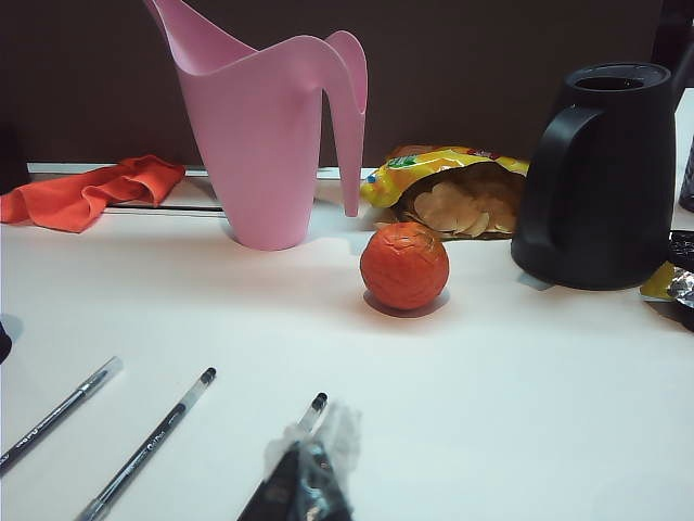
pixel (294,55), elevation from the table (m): 0.201
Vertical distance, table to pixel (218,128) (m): 0.138
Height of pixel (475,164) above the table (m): 0.071
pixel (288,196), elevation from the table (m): 0.066
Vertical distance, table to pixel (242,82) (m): 0.180
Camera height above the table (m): 0.236
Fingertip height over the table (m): 0.160
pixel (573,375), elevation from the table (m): 0.000
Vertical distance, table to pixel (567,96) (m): 0.163
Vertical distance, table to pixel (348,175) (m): 0.095
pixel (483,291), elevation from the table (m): 0.000
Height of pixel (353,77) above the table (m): 0.181
